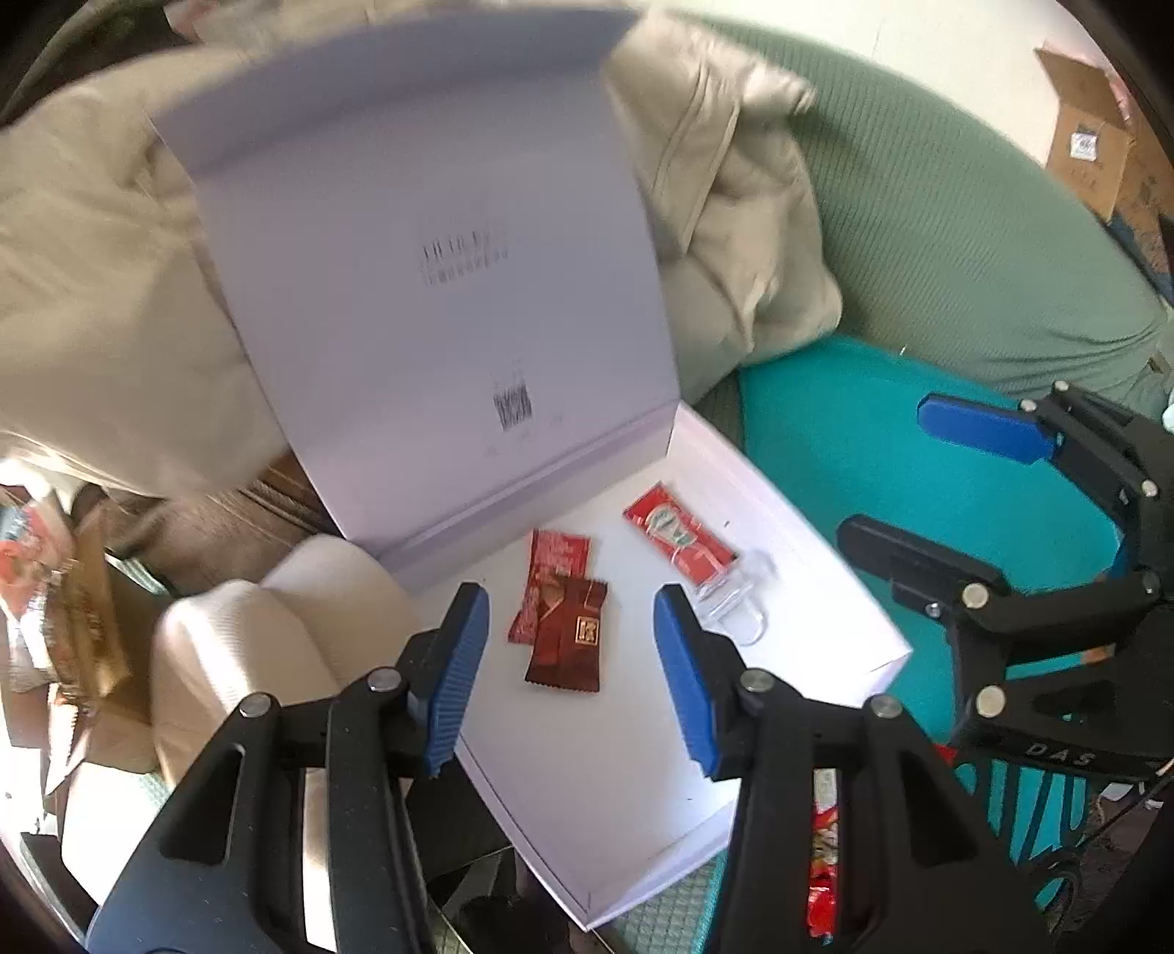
After a quarter turn to the left, which edge would the white box at (376, 160) be closer to, the top or bottom? Answer: Bottom
Rotating the image by a half turn, which half holds the white box at (376, 160), left or right? Answer: Right
